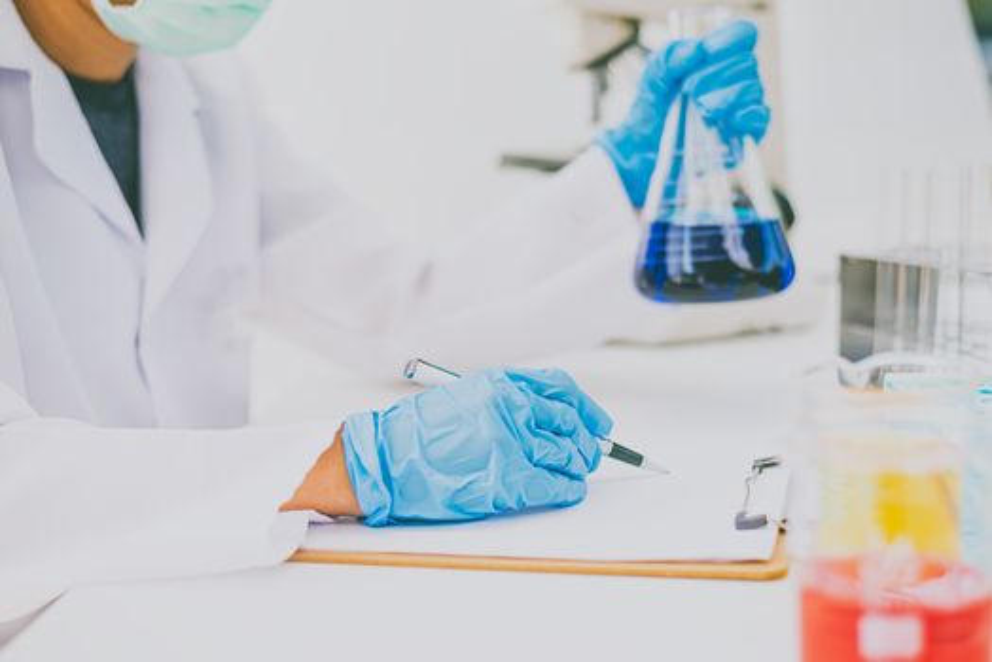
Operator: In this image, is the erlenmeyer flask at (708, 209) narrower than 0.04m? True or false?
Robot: False
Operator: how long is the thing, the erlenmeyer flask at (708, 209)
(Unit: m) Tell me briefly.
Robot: Probably 0.157m.
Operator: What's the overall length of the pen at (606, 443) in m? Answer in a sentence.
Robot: It's 0.137m long.
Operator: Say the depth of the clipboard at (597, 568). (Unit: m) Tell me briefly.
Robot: Approximately 0.820m.
